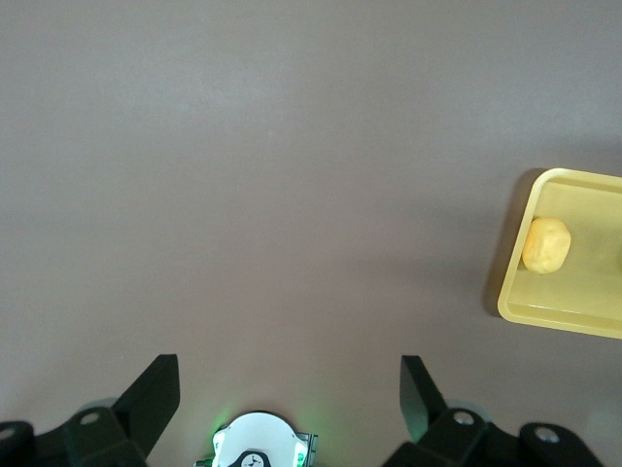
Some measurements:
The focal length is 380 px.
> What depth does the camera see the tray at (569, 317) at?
The tray at (569, 317) has a depth from the camera of 64.8 cm.
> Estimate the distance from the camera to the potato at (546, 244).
The distance from the camera to the potato at (546, 244) is 58.7 cm.
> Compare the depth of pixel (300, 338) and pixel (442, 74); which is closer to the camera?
Out of pixel (300, 338) and pixel (442, 74), closest to the camera is pixel (442, 74).
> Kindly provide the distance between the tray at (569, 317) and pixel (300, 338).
The straight-line distance between the tray at (569, 317) and pixel (300, 338) is 47.2 cm.
